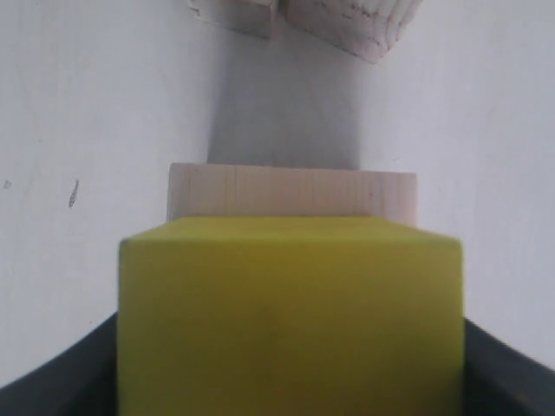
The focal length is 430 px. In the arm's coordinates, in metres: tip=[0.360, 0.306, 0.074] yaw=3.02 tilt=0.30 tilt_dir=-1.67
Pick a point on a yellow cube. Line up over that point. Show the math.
Yellow cube: pixel (257, 316)
Spot straight below the gripper: (281, 310)
Gap right in the image ≈ -0.006 m
Gap up in the image ≈ 0.016 m
Image right, in the arm's axes = (cos(yaw), sin(yaw)) = (cos(3.02), sin(3.02)) = (-0.993, 0.121)
Image up, in the arm's axes = (-sin(yaw), cos(yaw)) = (-0.121, -0.993)
Move = gap right × image right + gap up × image up = -0.006 × (-0.993, 0.121) + 0.016 × (-0.121, -0.993) = (0.004, -0.017) m
Target = tip + move = (0.360, 0.306) + (0.004, -0.017) = (0.364, 0.289) m
Length of the move = √(0.004² + (-0.017)²) = 0.017 m
Lined up already (within 0.02 m)? 0.017 < 0.02, so yes
